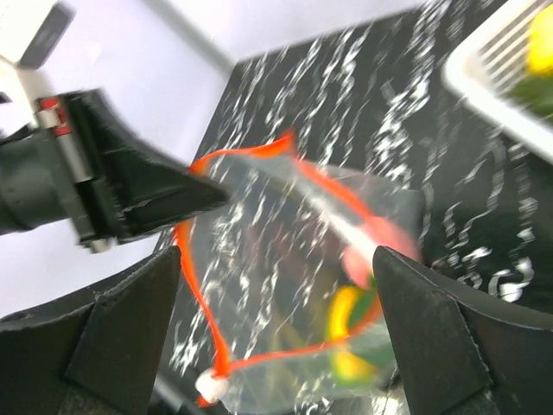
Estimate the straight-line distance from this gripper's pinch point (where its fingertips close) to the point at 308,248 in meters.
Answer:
0.363

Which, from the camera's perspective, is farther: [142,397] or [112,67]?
[112,67]

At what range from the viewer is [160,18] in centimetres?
77.7

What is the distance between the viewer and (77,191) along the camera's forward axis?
0.202m

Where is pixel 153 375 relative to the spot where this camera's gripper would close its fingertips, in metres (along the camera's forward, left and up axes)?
(-0.032, 0.043, -0.038)

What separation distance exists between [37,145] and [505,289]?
0.408m

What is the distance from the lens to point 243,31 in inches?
30.96

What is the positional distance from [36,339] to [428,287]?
0.307 feet

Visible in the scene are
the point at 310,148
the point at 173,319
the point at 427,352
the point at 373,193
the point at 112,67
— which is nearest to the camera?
the point at 427,352

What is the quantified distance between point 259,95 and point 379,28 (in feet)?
0.929

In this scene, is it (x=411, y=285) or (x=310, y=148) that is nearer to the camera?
(x=411, y=285)

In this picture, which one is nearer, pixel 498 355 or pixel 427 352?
pixel 498 355

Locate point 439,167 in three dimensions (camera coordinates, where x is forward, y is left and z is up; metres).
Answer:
(0.430, -0.203, 0.056)

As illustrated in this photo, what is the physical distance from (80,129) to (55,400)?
177 mm

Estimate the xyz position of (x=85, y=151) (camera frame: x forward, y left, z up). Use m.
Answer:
(0.203, 0.117, 0.036)

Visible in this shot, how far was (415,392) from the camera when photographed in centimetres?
10.5

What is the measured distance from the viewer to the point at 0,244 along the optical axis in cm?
62.2

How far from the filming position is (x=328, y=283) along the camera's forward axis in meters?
0.461

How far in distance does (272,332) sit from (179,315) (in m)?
0.228

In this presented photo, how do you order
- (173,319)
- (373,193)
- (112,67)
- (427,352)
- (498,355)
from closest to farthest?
1. (498,355)
2. (427,352)
3. (373,193)
4. (173,319)
5. (112,67)

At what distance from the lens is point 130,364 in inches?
3.91

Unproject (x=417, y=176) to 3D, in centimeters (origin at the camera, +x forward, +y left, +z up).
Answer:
(44.3, -18.1, 4.5)

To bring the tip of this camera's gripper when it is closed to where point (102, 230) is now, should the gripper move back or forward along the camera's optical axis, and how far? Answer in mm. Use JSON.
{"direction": "forward", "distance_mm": 68}

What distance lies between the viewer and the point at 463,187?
40.1cm

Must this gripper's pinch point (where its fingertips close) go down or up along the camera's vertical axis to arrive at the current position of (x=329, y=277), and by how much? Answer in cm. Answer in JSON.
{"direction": "down", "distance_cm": 7.1}

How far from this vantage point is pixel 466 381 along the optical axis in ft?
0.251

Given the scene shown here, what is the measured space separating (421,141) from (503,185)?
0.403 feet
